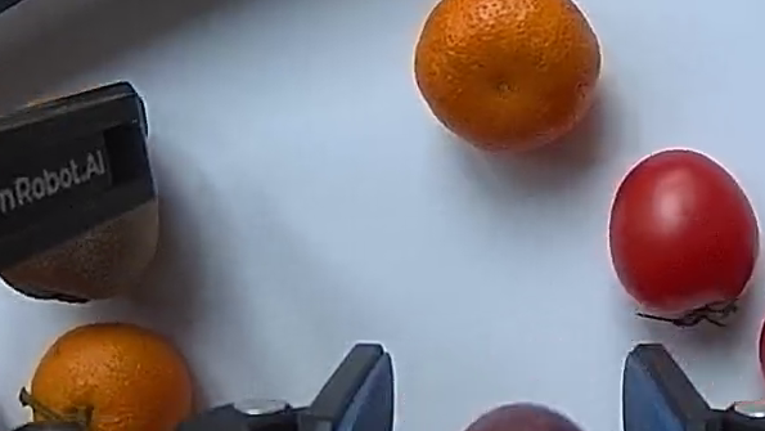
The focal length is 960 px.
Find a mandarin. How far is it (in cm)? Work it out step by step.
Pixel: (504, 53)
Endpoints: (419, 34), (593, 92)
Apparent size = √((593 − 419)² + (92 − 34)²) = 183 px
Real size ≈ 4.1 cm
Depth = focal length × real size ÷ apparent size = 960 × 4.1 ÷ 183 = 21.5 cm
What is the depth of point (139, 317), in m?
0.249
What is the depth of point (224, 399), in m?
0.245
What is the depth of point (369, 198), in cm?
24.2
